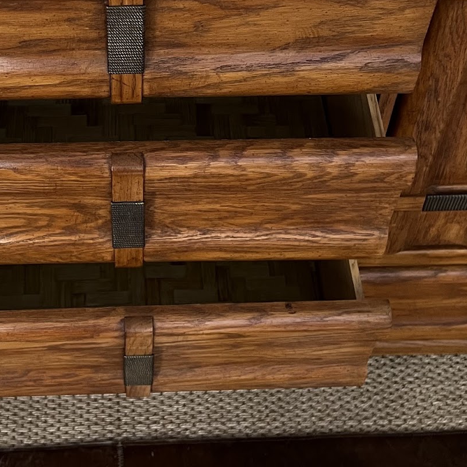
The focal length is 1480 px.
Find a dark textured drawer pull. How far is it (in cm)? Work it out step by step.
Position in the image: (125, 39)
Edges: (125, 4), (125, 73)
Size in pixels = 73 - 4 = 69 px
Actual size ≈ 6.7 cm
Distance = focal length × actual size / size in pixels = 1480 × 6.7 / 69 = 143.7 cm
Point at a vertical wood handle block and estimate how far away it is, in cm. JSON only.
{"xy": [126, 18], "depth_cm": 141.3}
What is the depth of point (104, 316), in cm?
160.6
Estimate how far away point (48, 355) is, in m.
1.640
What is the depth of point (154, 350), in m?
1.637
